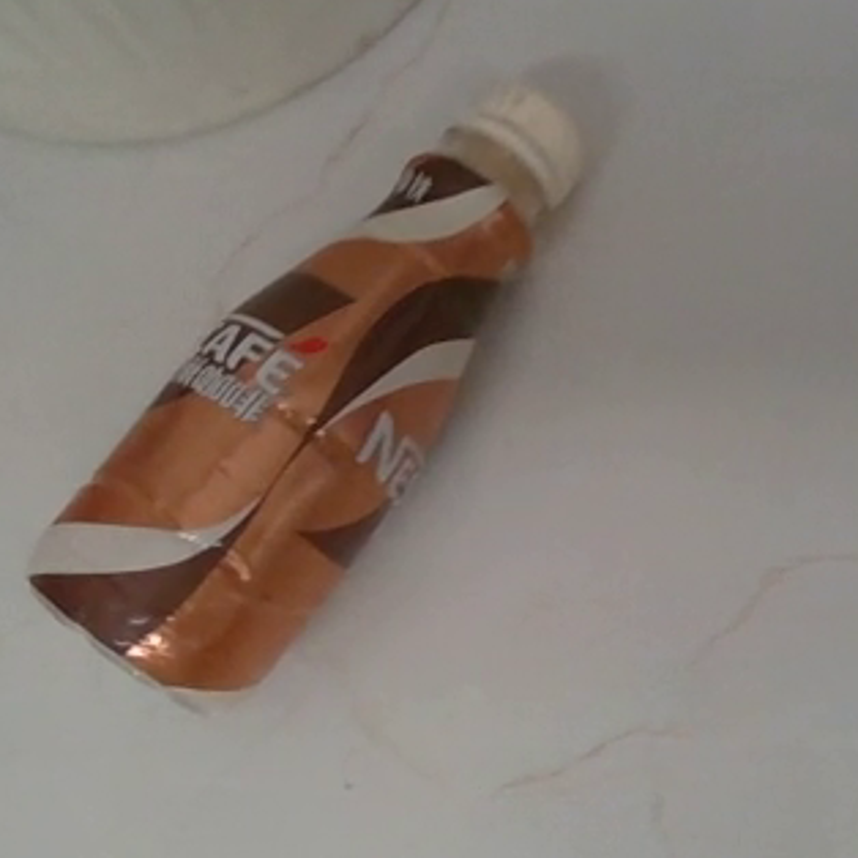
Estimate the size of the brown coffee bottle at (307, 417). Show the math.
Real size ≈ 16.2 cm
Edges: (112, 655), (560, 110)
Apparent size = √((560 − 112)² + (655 − 110)²) = 705 px
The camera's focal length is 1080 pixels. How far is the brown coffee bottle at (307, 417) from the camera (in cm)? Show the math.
Distance = focal length × real size ÷ apparent size = 1080 × 16.2 ÷ 705 = 24.8 cm
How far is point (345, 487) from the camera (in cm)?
23.1
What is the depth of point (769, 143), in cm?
27.6
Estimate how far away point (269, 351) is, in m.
0.228
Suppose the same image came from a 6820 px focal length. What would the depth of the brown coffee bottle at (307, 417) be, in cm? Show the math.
Distance = focal length × real size ÷ apparent size = 6820 × 16.2 ÷ 705 = 156.7 cm
